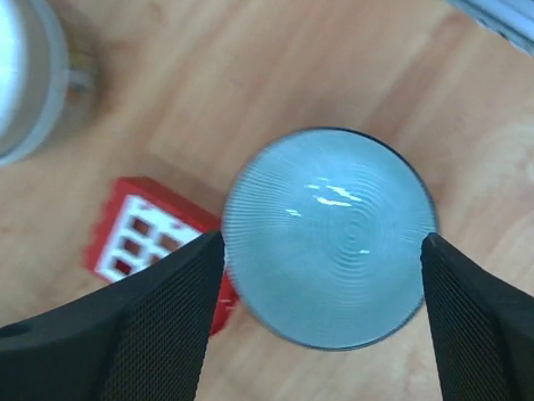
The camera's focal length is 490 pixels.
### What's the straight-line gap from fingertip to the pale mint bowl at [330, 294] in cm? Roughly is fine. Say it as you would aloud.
eleven centimetres

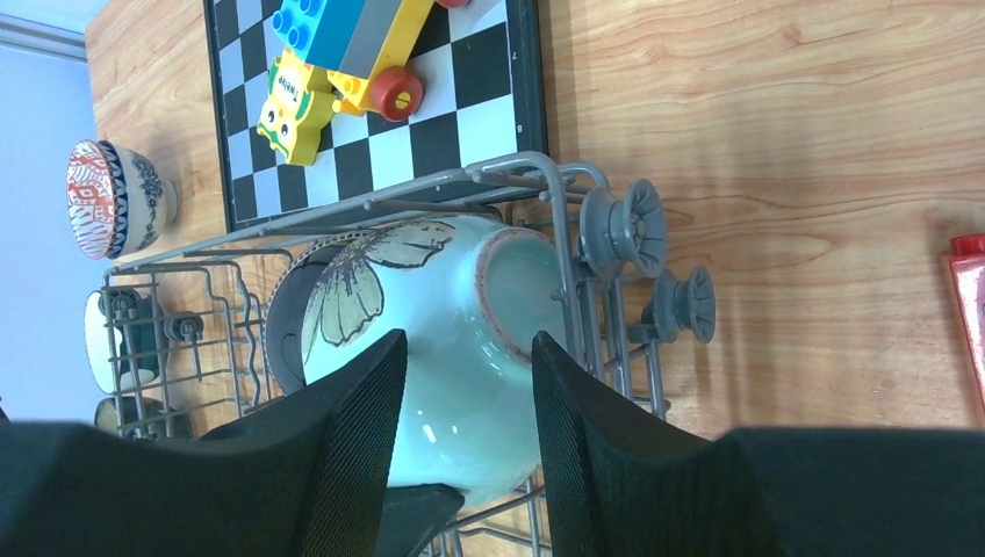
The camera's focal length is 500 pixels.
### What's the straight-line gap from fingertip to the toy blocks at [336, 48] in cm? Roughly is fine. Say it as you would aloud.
seventeen centimetres

